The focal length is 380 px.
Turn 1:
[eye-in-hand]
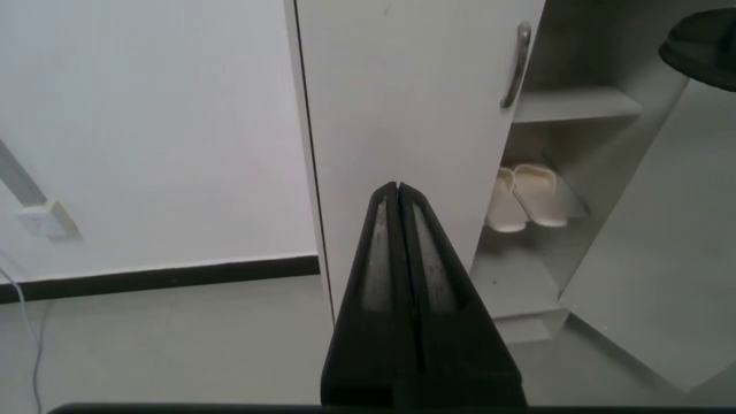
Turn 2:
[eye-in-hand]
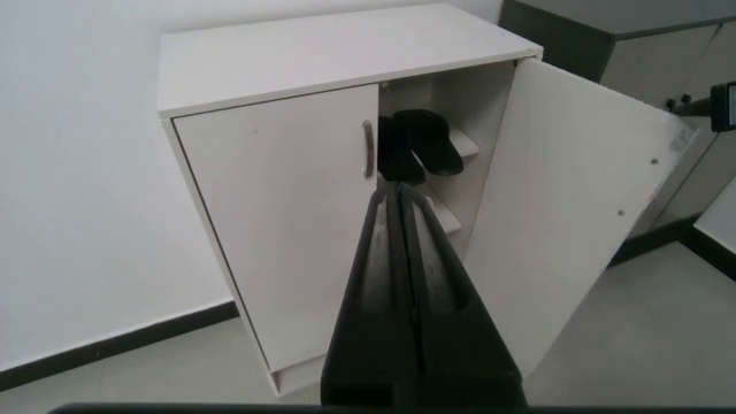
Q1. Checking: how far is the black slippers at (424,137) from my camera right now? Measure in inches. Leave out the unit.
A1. 27.8

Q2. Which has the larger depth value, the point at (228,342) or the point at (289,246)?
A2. point at (228,342)

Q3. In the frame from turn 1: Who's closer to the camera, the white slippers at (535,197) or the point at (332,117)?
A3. point at (332,117)

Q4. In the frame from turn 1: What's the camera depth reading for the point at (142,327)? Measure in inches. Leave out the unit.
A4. 35.9

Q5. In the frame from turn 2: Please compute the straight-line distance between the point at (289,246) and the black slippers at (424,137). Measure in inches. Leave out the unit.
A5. 12.7

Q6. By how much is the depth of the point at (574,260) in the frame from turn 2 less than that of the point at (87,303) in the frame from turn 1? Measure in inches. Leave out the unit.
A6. 13.2

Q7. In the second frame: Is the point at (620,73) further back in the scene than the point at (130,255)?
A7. no

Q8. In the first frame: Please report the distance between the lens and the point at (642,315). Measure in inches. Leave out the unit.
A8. 25.8

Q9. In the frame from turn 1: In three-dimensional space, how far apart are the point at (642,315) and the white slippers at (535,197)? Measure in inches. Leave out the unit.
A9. 10.7

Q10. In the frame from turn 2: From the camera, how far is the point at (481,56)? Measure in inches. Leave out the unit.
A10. 19.2

